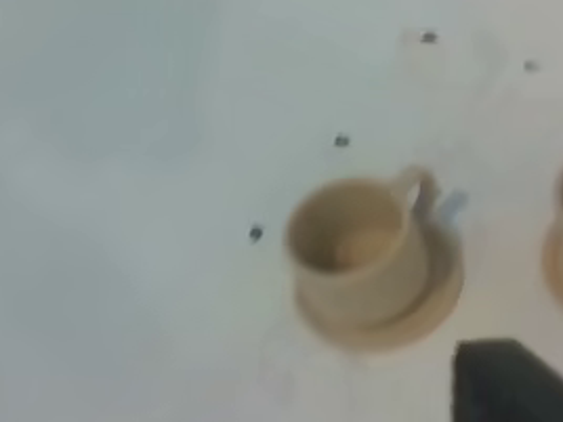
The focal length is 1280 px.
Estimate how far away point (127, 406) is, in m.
0.566
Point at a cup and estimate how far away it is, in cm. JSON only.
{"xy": [358, 252], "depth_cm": 55.5}
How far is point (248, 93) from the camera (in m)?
0.674
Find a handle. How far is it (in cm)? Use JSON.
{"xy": [414, 179], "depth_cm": 54.9}
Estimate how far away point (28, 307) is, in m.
0.628
